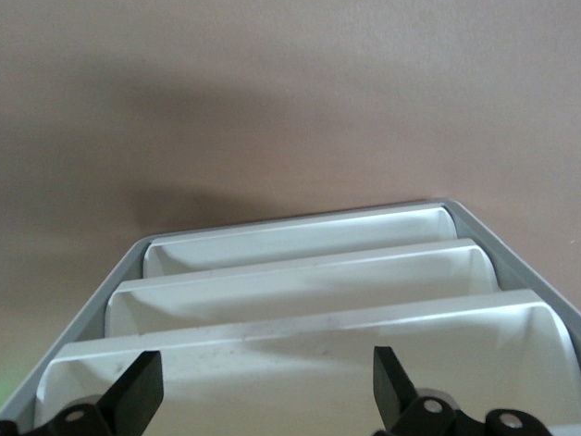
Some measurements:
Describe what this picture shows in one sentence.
Black gripper fingers are in front of a grey-framed unit holding three white, tray-like compartments, on a plain brownish surface.
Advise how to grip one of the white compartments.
Pinch its thin upper rim.
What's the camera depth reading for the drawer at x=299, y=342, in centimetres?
about 17.5 cm
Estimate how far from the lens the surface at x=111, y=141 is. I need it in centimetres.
about 28.6 cm
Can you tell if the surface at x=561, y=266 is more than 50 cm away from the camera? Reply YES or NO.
NO
